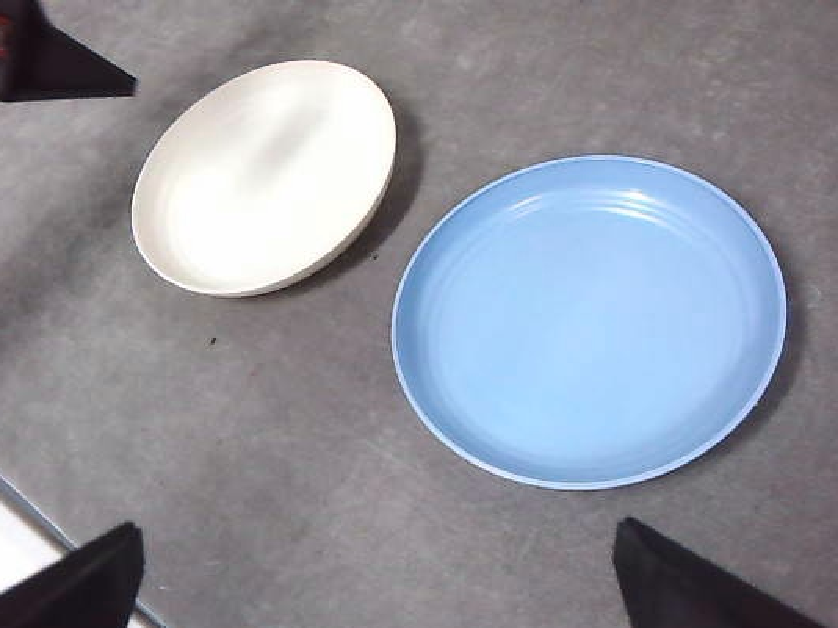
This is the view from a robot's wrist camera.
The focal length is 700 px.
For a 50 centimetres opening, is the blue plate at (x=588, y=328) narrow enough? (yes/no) yes
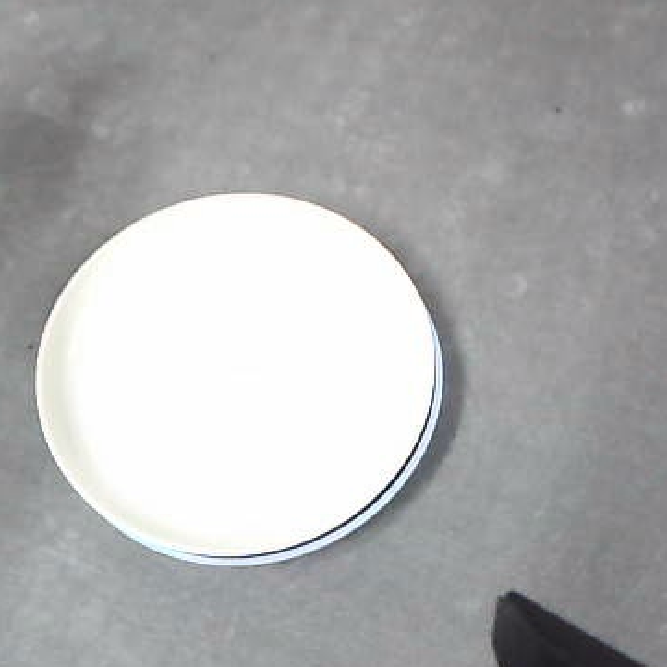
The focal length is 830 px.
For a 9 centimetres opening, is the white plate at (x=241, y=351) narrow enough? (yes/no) no
